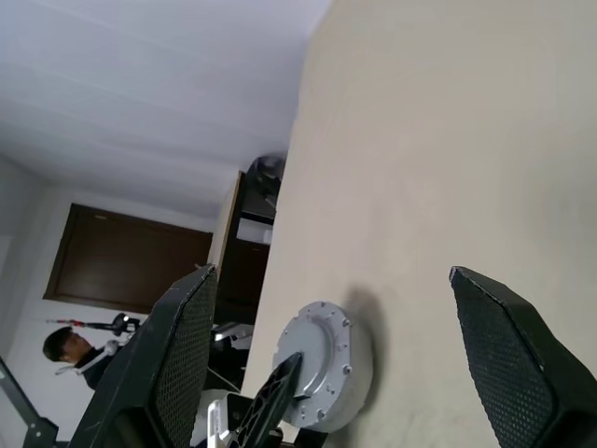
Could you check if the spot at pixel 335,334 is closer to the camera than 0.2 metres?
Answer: No
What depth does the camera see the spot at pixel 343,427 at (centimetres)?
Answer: 26.7 centimetres
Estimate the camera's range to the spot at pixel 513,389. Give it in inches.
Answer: 2.9 inches
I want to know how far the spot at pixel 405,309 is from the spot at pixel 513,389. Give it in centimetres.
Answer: 19.7 centimetres
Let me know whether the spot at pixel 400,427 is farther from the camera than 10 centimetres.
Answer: Yes
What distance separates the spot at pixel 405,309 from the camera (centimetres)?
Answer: 26.5 centimetres
